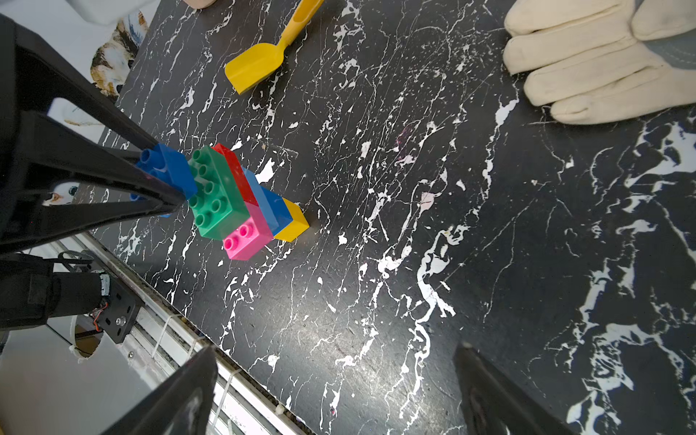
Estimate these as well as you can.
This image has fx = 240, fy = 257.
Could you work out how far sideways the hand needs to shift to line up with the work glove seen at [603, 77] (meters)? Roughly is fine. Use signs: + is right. 0.22
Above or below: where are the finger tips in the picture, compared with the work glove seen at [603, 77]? below
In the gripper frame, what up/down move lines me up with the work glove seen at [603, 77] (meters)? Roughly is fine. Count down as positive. -0.10
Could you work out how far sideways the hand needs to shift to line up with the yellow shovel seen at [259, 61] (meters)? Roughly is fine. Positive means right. -0.12
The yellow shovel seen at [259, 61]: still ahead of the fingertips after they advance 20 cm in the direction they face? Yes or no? yes
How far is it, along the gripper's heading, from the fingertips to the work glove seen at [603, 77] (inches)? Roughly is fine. 7
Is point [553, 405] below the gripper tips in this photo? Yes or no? yes
